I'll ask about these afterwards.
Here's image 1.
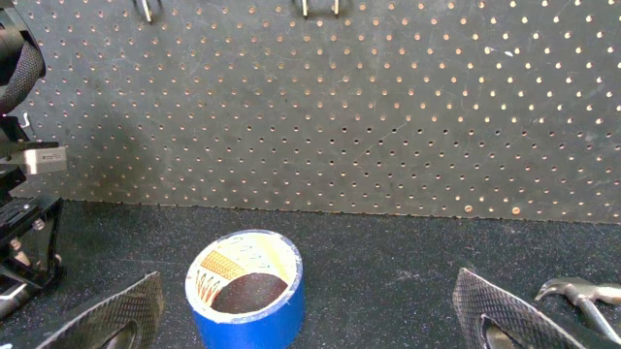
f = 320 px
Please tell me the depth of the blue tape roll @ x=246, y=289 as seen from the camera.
about 11.2 inches

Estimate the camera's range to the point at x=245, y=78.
about 12.8 inches

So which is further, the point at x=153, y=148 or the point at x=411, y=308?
the point at x=153, y=148

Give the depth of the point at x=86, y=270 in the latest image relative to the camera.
about 12.3 inches

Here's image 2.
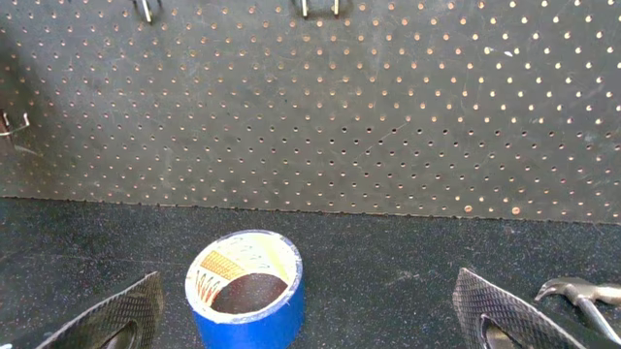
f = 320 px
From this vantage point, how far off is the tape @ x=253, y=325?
about 8.0 inches

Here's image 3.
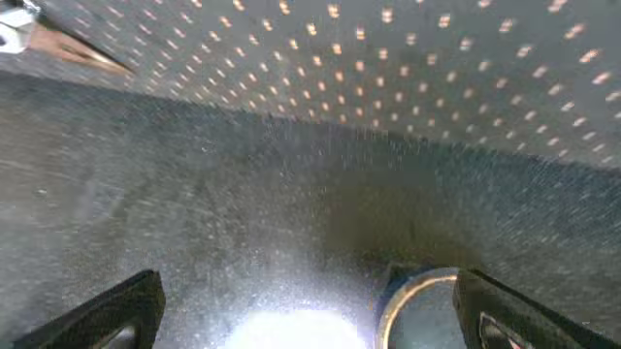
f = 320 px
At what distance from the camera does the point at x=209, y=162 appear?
about 11.2 inches

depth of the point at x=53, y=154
about 12.7 inches

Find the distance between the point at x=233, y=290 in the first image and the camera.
about 11.2 inches

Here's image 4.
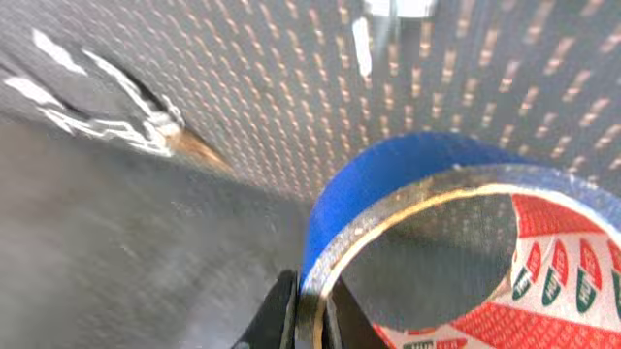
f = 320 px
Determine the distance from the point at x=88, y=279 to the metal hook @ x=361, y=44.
about 12.8 inches

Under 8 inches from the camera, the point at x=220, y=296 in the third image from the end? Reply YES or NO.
NO

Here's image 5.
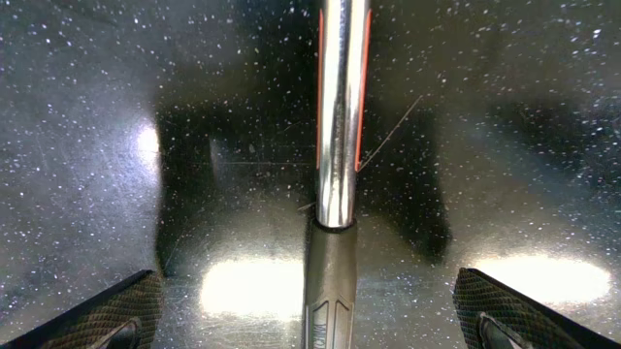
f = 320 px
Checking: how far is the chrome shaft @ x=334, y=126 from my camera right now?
about 3.2 inches

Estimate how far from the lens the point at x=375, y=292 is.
about 4.3 inches

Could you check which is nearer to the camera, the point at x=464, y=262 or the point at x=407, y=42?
the point at x=407, y=42

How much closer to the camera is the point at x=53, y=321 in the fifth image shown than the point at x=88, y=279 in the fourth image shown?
9.4 inches

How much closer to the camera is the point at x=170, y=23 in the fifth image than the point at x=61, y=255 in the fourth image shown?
9.6 inches

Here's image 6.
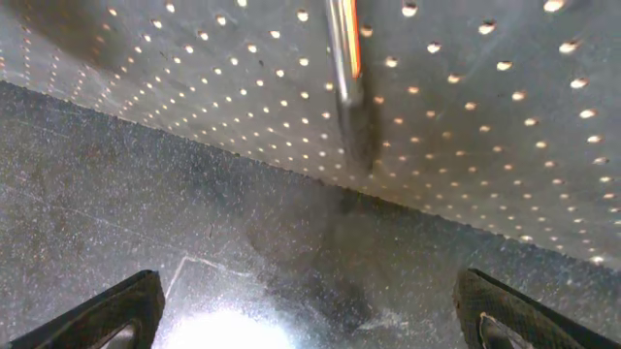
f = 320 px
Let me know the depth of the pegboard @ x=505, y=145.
about 6.3 inches

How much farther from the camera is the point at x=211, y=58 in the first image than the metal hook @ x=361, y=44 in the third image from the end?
6.7 inches

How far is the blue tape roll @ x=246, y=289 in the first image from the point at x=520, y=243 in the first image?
about 11.0 inches

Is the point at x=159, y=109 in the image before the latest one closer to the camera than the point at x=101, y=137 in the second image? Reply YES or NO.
YES

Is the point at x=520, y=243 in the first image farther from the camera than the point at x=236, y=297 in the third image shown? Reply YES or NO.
YES

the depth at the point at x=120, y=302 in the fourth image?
about 11.4 inches

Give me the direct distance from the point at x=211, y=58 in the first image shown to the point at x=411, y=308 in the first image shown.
about 11.8 inches

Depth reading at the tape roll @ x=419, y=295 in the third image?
about 8.7 inches

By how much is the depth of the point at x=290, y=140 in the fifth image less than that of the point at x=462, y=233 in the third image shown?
5.5 inches

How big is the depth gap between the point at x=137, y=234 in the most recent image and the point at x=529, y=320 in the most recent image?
about 8.0 inches

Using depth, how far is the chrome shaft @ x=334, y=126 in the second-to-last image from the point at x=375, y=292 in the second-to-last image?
about 2.5 inches

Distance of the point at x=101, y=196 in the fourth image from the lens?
about 13.3 inches

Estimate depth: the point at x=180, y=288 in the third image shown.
about 10.1 inches

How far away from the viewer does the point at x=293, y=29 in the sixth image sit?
about 5.4 inches

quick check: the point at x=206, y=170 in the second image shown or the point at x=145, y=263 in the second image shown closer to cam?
the point at x=145, y=263 in the second image shown

